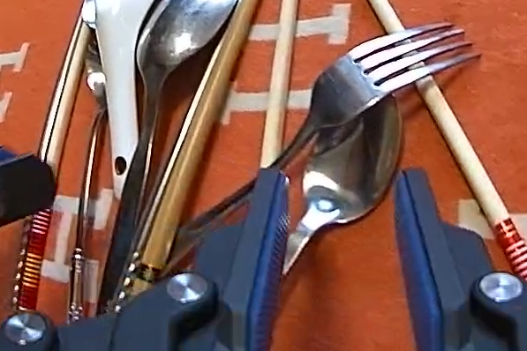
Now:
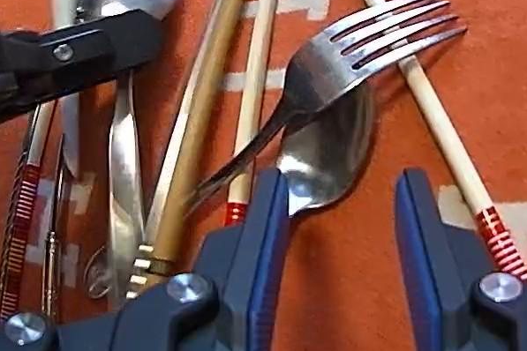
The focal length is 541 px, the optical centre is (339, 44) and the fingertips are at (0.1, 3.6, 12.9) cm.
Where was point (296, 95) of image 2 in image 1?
[319, 115]
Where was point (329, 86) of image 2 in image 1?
[349, 105]
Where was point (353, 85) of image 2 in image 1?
[371, 103]
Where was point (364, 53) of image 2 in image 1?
[382, 74]
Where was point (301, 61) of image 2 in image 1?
[324, 83]
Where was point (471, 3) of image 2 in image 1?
[485, 32]
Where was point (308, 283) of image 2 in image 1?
[337, 291]
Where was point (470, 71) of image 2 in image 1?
[485, 94]
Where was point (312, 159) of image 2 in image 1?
[340, 177]
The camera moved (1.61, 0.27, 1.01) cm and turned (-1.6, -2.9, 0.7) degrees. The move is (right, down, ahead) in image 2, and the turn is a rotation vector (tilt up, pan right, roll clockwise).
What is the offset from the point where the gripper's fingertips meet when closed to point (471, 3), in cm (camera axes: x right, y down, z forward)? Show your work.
Same point in image 1: (485, 32)
Lens distortion: small
With the camera's turn undone = (485, 32) rotated by (1.6, 2.9, -0.7) degrees = (515, 15)
Shift in x = 515 - 471 = 44 px
Pixels from centre = 515 - 339 = 176 px
Depth = (focal length × move right - pixels from centre × move ahead) / shift = (541 × 1.61 - 176 × 1.01) / 44 = (871.01 - 177.76) / 44 = 693.25 / 44 = 15.8 cm
Right of the camera = (x - centre x) × depth / focal length = (471 - 339) × 15.8 / 541 = 3.9 cm
Down from the camera = (y - centre y) × depth / focal length = (3 - 44) × 15.8 / 541 = -1.2 cm
From the fingertips = (right, down, depth) - fingertips = (3.9, -1.2, 15.8) - (0.1, 3.6, 12.9) = (3.8, -4.8, 2.9) cm
Between the fingers? no
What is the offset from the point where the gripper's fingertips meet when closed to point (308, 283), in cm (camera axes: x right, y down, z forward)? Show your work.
Same point in image 1: (337, 291)
Lens distortion: significant, but it mostly cancels in the depth
With the camera's turn undone = (337, 291) rotated by (1.6, 2.9, -0.7) degrees = (367, 273)
Shift in x = 367 - 308 = 59 px
Pixels from centre = 367 - 339 = 28 px
Depth = (focal length × move right - pixels from centre × move ahead) / shift = (541 × 1.61 - 28 × 1.01) / 59 = (871.01 - 28.28) / 59 = 842.73 / 59 = 14.3 cm
Right of the camera ≈ -0.9 cm
Down from the camera ≈ 6.8 cm
From the fingertips = (right, down, depth) - fingertips = (-0.9, 6.8, 14.3) - (0.1, 3.6, 12.9) = (-1.0, 3.2, 1.4) cm
Between the fingers? no
